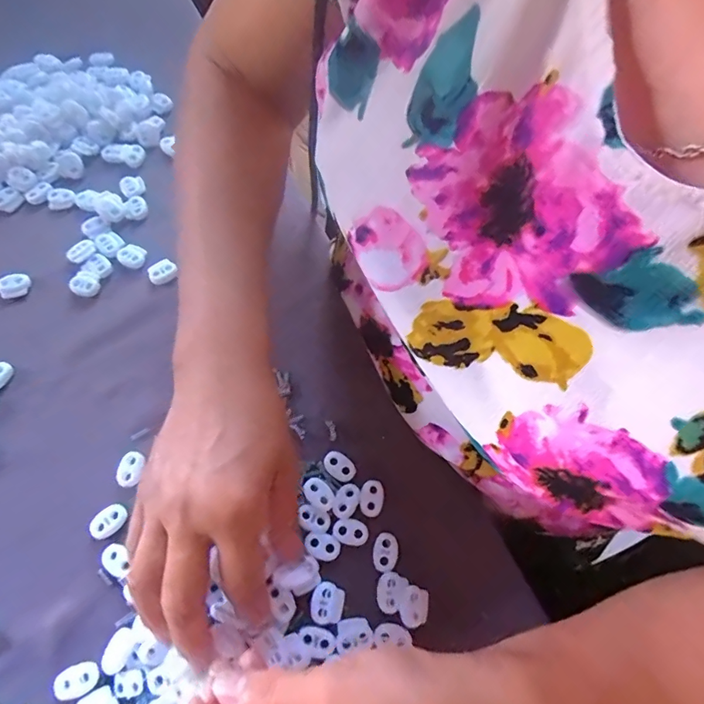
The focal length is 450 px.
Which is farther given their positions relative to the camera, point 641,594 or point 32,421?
point 32,421

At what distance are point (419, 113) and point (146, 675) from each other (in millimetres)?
321

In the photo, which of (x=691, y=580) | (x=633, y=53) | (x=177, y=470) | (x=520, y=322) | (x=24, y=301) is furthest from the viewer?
(x=24, y=301)

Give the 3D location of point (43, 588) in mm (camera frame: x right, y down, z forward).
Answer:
(-186, 143, 274)

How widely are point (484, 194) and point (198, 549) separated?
0.212 metres

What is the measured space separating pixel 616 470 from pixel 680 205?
0.086 m

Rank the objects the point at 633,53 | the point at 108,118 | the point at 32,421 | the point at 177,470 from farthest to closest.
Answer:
the point at 108,118, the point at 32,421, the point at 177,470, the point at 633,53

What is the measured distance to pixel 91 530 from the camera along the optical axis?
0.284 m

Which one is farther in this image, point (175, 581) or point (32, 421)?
point (32, 421)

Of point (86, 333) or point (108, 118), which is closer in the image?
point (86, 333)

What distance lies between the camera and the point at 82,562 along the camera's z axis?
27.9cm

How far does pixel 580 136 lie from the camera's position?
0.144 metres

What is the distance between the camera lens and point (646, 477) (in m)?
0.148

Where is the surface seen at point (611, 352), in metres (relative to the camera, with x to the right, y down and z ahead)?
(0.093, 0.000, 0.163)

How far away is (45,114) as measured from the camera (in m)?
0.394

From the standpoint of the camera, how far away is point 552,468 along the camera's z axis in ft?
0.570

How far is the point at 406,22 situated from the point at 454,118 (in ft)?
0.151

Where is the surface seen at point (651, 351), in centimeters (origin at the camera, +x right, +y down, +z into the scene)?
(10.0, 0.0, 15.1)

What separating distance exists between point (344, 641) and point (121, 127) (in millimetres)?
450

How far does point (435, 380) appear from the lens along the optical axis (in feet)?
0.699

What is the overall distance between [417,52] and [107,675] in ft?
1.157

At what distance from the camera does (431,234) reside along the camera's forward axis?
0.663 feet

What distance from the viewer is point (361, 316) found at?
0.316 metres
